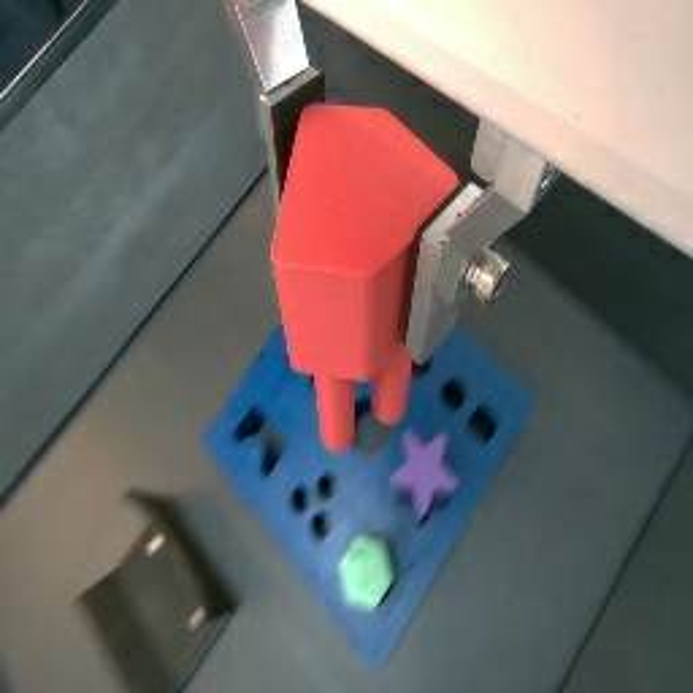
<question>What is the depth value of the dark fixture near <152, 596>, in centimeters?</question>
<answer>About 43.7 cm from the camera.</answer>
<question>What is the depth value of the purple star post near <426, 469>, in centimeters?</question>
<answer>About 28.8 cm from the camera.</answer>
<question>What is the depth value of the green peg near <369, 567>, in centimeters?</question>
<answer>About 32.5 cm from the camera.</answer>
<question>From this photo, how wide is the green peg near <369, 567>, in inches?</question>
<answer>Around 1.6 in across.</answer>
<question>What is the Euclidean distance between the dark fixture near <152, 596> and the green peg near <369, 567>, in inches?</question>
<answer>Straight line: 10.0 in.</answer>
